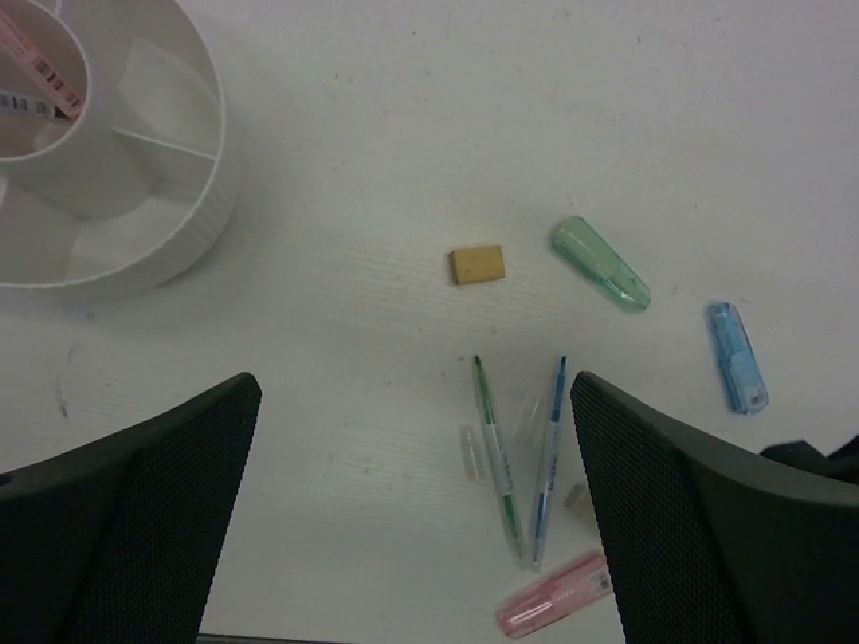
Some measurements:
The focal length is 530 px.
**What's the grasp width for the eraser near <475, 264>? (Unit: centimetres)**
2.2

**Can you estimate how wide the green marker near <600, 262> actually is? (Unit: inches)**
1.0

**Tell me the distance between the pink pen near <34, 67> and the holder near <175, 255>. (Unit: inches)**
3.4

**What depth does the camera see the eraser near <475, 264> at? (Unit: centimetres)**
33.6

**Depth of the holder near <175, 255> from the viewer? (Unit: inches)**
9.5

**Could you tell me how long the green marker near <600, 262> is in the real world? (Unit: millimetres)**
87

